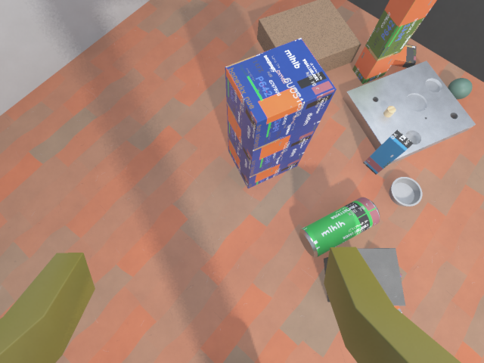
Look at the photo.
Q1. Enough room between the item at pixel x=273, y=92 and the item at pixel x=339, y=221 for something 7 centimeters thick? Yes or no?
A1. Yes

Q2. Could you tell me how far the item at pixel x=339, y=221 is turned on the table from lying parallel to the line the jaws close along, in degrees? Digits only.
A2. 26

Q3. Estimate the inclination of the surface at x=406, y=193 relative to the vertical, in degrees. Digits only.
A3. 90

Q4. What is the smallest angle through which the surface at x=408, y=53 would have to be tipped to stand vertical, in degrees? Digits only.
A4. 90

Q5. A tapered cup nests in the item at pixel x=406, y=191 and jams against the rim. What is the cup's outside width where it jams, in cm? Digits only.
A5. 5

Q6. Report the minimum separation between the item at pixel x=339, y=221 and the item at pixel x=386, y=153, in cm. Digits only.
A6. 7

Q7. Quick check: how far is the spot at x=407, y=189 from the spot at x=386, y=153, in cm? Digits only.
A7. 10

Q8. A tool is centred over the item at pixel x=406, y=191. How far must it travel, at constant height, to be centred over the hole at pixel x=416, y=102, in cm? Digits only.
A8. 19

